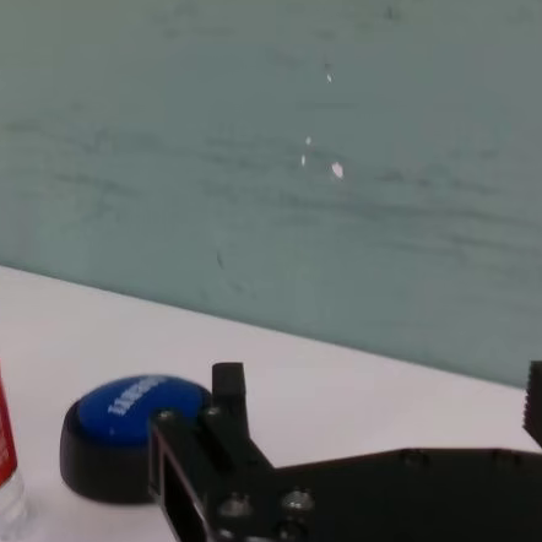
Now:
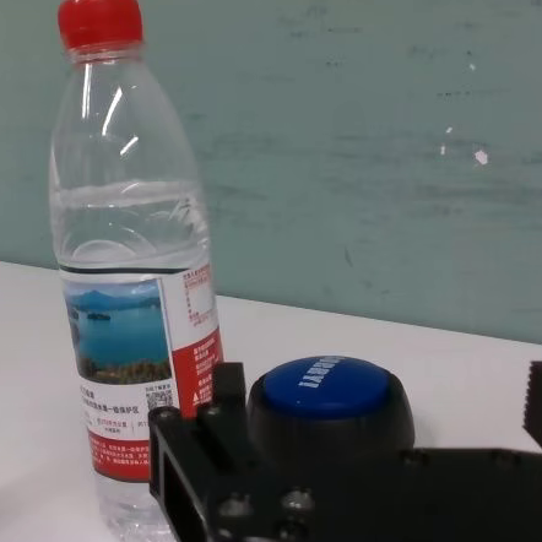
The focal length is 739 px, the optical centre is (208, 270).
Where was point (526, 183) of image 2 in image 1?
[379, 199]
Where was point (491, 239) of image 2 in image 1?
[348, 253]
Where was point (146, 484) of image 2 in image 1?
out of view
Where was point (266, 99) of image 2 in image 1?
[144, 95]
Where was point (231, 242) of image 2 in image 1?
[116, 237]
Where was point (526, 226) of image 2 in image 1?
[379, 242]
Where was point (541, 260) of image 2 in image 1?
[393, 277]
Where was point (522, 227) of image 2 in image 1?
[376, 243]
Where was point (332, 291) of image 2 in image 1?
[208, 293]
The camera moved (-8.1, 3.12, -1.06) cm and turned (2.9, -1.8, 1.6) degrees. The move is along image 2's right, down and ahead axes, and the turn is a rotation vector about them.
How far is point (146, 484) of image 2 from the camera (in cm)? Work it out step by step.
In image 1: out of view, so can't triangulate
Estimated depth ≈ 30.2 cm
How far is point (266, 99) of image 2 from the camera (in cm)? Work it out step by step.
In image 1: (144, 95)
Lens distortion: small
Corrected for the turn = (144, 95) rotated by (-2.9, 1.8, -1.6) degrees = (164, 136)
Shift in x = 164 - 266 = -102 px
Pixels from centre = 164 - 208 = -44 px
Depth = (focal length * move right - pixels from centre * move ahead) / shift = (739 * (-8.1) - (-44) * (-1.06)) / (-102) = (-5985.9 - 46.64) / (-102) = -6032.54 / (-102) = 59.1 cm
